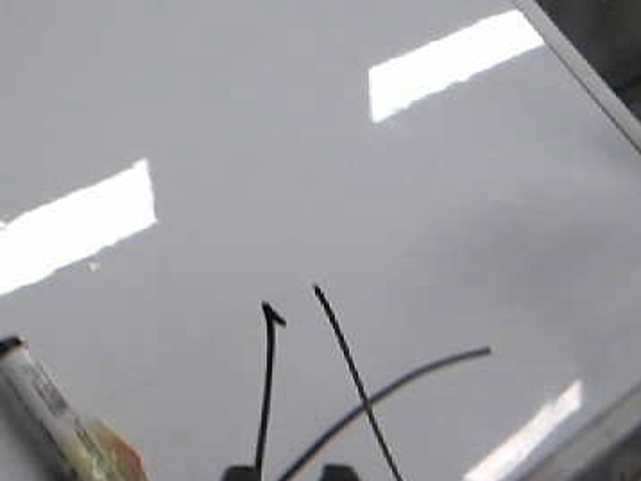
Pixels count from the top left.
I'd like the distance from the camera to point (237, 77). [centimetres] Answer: Approximately 50.7 centimetres.
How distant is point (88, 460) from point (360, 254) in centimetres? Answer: Approximately 19.8 centimetres.
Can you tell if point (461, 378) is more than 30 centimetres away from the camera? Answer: Yes.
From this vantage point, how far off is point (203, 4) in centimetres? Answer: Approximately 52.2 centimetres.
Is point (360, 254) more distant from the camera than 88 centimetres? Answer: No.
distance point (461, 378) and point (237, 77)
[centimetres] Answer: Approximately 21.0 centimetres.
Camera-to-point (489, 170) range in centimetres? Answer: Approximately 56.0 centimetres.
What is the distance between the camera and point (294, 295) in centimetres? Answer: Approximately 45.2 centimetres.
